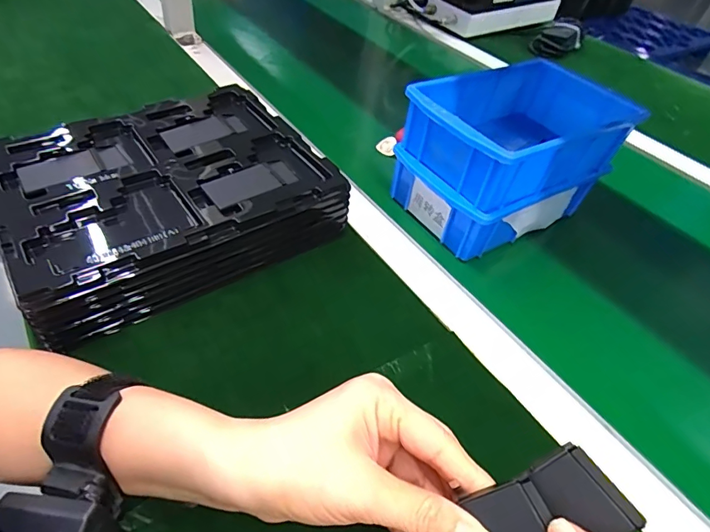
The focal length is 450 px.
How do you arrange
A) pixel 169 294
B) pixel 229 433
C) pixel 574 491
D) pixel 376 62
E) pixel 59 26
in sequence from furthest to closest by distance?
pixel 376 62 → pixel 59 26 → pixel 169 294 → pixel 229 433 → pixel 574 491

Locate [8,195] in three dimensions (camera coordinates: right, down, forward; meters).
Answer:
(-0.282, -0.058, 0.342)

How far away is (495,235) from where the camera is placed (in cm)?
45.1

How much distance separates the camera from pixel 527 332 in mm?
501

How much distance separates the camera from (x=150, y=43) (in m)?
0.677

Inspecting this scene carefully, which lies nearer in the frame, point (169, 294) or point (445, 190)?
point (169, 294)

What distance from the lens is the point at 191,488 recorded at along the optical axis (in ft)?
0.683

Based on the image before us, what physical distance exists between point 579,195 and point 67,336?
0.499m

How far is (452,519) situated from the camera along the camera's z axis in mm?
194

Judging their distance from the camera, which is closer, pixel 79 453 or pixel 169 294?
pixel 79 453

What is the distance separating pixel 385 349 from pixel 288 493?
0.186 m

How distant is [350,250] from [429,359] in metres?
0.126

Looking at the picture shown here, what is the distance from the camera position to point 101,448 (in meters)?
0.213

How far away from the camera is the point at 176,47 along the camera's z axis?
67.7cm

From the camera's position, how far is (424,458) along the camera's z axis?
21.0 cm

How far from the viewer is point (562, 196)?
1.523 ft

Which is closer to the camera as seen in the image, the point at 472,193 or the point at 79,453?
the point at 79,453

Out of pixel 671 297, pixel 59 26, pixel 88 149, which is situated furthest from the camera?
pixel 59 26

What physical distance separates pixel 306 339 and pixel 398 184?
0.211 metres

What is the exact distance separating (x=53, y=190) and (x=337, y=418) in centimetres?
30.5

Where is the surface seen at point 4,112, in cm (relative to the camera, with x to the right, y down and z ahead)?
(-43.9, -19.3, 52.8)

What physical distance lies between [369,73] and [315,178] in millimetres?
711

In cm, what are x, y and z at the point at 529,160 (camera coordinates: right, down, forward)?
(14.3, -8.7, 38.2)
